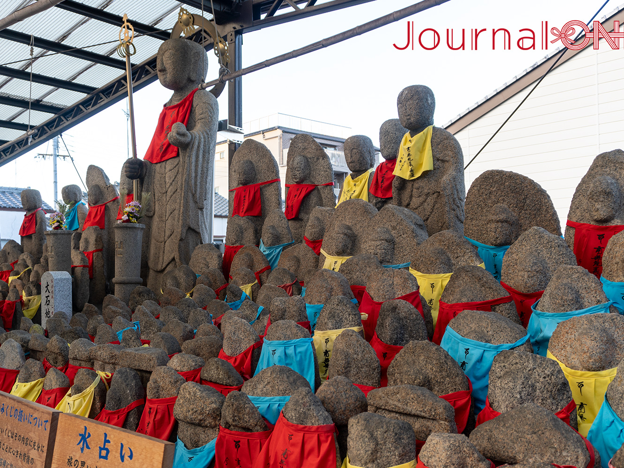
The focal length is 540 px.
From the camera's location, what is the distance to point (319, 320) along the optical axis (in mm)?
2694

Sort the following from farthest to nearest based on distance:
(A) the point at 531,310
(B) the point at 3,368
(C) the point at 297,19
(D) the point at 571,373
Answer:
(C) the point at 297,19 → (B) the point at 3,368 → (A) the point at 531,310 → (D) the point at 571,373

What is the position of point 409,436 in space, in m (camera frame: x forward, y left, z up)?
(1.79, -0.32, -0.66)

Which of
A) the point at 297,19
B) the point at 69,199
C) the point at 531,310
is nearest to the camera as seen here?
the point at 531,310

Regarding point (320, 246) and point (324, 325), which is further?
point (320, 246)

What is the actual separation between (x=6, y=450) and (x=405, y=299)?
1854 millimetres

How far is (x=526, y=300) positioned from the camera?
2626mm

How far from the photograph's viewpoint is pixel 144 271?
530cm

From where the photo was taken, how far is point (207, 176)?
17.3 ft

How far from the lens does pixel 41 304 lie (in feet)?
14.1

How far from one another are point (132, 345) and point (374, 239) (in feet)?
5.27

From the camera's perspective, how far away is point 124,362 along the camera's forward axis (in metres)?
2.84

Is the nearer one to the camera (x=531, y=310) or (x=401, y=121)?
(x=531, y=310)

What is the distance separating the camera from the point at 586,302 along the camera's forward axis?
2.27 meters

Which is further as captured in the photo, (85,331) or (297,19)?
(297,19)

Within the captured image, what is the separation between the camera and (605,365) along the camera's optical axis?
1.97 metres

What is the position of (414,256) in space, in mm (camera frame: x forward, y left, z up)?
(3110, -581, -129)

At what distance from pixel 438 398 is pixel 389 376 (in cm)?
32

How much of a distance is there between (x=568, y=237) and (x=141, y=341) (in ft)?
8.41

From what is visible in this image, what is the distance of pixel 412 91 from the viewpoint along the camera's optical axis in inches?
150

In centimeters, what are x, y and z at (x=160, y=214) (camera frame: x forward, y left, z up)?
(524, 148, 19)

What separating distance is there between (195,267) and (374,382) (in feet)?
9.37

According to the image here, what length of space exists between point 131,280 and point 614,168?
3.61m
